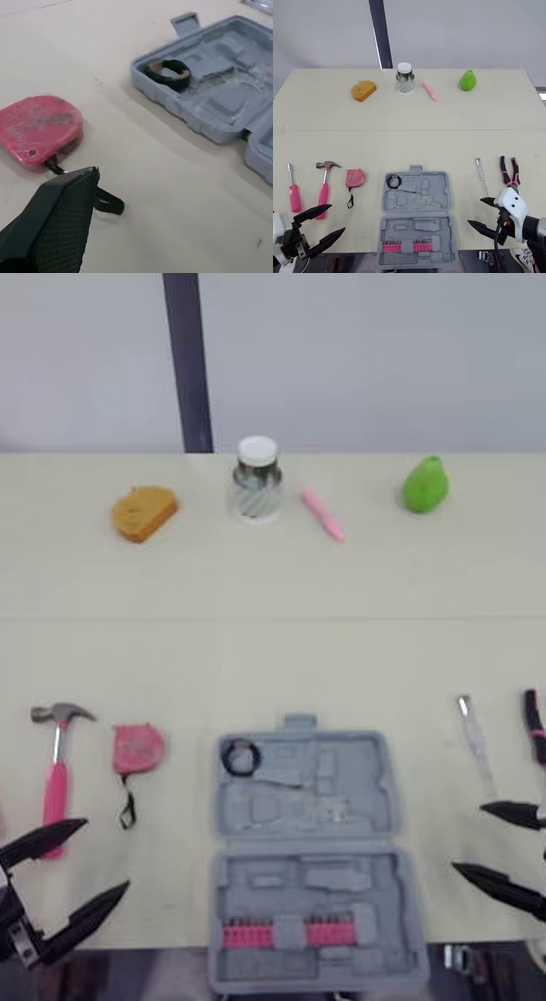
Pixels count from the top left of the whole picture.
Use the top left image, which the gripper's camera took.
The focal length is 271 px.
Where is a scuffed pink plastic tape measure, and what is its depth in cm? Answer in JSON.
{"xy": [30, 128], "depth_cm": 18.3}
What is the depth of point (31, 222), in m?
0.064
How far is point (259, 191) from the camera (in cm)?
19.5
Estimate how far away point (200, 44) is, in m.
0.299
